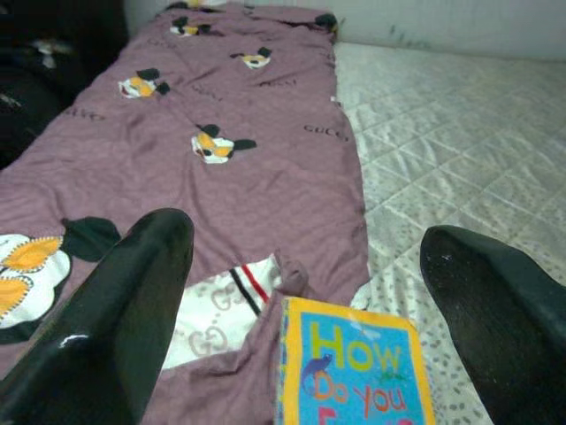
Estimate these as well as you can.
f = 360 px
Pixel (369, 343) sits 392 millimetres from the camera.
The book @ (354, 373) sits 366 millimetres from the camera.
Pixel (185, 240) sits 95 millimetres from the camera.
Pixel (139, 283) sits 66 millimetres from the camera.
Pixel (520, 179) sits 718 millimetres from the camera.
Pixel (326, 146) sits 708 millimetres from the camera.
